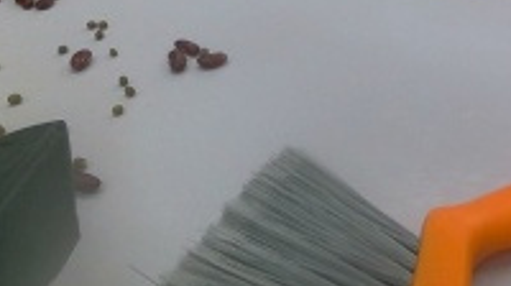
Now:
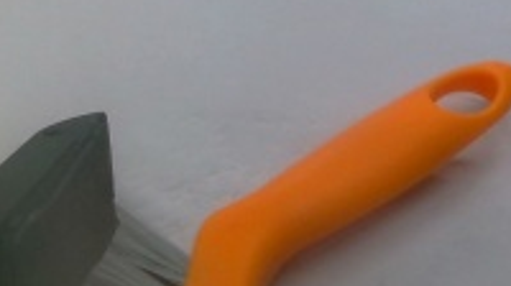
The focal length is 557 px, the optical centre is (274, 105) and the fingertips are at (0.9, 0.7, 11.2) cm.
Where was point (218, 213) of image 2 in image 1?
[438, 208]
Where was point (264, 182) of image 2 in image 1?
[467, 200]
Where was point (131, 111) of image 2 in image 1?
[348, 144]
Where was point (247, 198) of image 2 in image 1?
[458, 205]
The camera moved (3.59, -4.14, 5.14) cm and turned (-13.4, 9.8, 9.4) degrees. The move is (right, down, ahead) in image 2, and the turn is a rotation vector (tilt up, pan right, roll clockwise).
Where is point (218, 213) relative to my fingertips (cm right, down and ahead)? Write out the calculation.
In image 1: (438, 208)
Lens distortion: small
Corrected for the turn = (438, 208) rotated by (13.4, -9.8, -9.4) degrees = (341, 56)
Parallax in y = 56 - 213 = -157 px
Pixels from centre = 56 - 105 = -49 px
Depth = (focal length * move down - pixels from centre * move ahead) / parallax = (557 * (-4.14) - (-49) * 5.14) / (-157) = (-2305.98 - (-251.86)) / (-157) = -2054.12 / (-157) = 13.1 cm
Right of the camera = (x - centre x) * depth / focal length = (218 - 274) * 13.1 / 557 = -1.3 cm
Down from the camera = (y - centre y) * depth / focal length = (213 - 105) * 13.1 / 557 = 2.5 cm
From the fingertips = (right, down, depth) - fingertips = (-1.3, 2.5, 13.1) - (0.9, 0.7, 11.2) = (-2.2, 1.8, 1.9) cm
Between the fingers? no
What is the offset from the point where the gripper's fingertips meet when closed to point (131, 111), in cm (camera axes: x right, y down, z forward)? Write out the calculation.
In image 1: (348, 144)
Lens distortion: small
Corrected for the turn = (348, 144) rotated by (13.4, -9.8, -9.4) degrees = (247, 8)
Parallax in x = 247 - 131 = 116 px
Pixels from centre = 247 - 274 = -27 px
Depth = (focal length * move right - pixels from centre * move ahead) / parallax = (557 * 3.59 - (-27) * 5.14) / 116 = (1999.63 - (-138.78)) / 116 = 2138.41 / 116 = 18.4 cm
Right of the camera = (x - centre x) * depth / focal length = (131 - 274) * 18.4 / 557 = -4.7 cm
Down from the camera = (y - centre y) * depth / focal length = (111 - 105) * 18.4 / 557 = 0.2 cm
From the fingertips = (right, down, depth) - fingertips = (-4.7, 0.2, 18.4) - (0.9, 0.7, 11.2) = (-5.6, -0.5, 7.2) cm
Between the fingers? no
